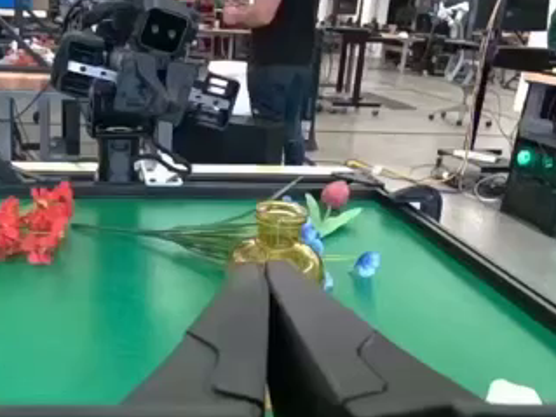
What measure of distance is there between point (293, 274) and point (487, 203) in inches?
150.89

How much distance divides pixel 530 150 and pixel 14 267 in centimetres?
338.4

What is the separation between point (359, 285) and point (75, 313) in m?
0.27

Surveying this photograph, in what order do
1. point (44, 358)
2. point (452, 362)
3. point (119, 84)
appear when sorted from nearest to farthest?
1. point (44, 358)
2. point (452, 362)
3. point (119, 84)

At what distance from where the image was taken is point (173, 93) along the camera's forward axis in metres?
0.54

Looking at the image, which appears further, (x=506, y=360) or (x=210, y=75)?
(x=210, y=75)

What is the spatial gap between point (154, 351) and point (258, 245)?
129 millimetres

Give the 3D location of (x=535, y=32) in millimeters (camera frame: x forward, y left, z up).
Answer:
(3691, -1572, 1090)

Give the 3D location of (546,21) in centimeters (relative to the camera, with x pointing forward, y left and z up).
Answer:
(362.5, -160.4, 113.3)

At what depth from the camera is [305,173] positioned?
87.2cm

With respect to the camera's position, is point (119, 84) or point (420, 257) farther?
point (420, 257)

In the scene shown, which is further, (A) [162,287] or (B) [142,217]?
(B) [142,217]

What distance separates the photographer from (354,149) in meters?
4.34

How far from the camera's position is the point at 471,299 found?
1.853 ft

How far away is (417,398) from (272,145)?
2.63 metres

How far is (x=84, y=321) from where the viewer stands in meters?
0.44

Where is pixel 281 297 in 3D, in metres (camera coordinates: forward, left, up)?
(0.088, 0.000, -0.014)

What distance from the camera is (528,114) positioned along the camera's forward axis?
11.915ft

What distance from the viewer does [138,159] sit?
2.440 feet

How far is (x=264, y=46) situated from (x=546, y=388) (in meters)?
2.00

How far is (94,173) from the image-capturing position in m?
0.76

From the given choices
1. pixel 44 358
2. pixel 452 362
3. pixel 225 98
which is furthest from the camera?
pixel 225 98

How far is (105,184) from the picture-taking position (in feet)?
2.35
